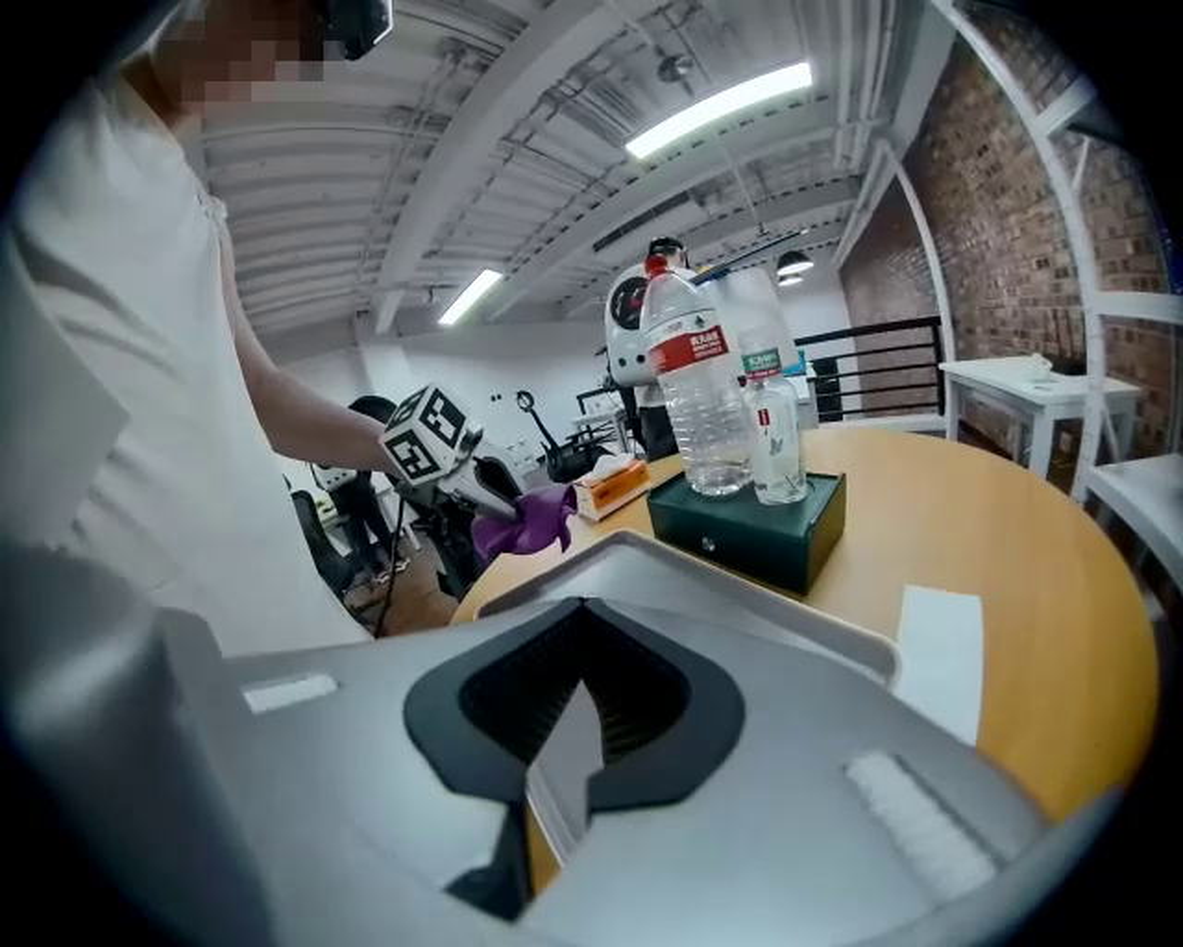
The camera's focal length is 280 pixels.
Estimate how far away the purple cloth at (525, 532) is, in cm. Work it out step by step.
Actual span ≈ 7.1 cm
Edge pixels: (520, 497), (529, 554)
Span in pixels = √((529 − 520)² + (554 − 497)²) = 58 px
Depth = focal length × actual span ÷ span in pixels = 280 × 7.1 ÷ 58 = 34.3 cm
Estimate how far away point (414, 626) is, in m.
1.57
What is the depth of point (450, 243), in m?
2.28
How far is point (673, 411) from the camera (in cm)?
35.6
